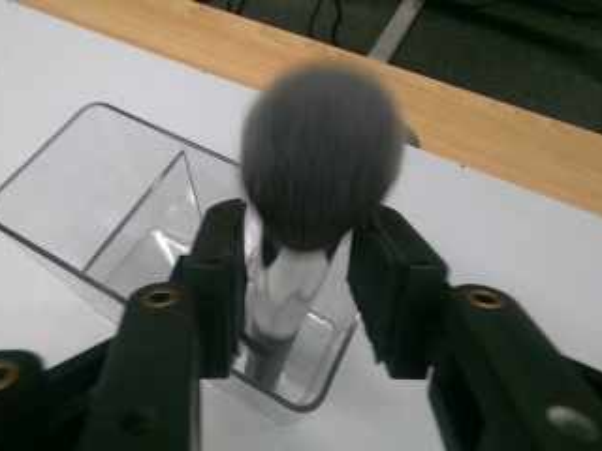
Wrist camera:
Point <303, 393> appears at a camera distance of 7.9 inches.
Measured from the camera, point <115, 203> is 7.3 inches away.
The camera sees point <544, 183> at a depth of 12.4 inches.
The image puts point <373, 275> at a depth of 3.5 inches.
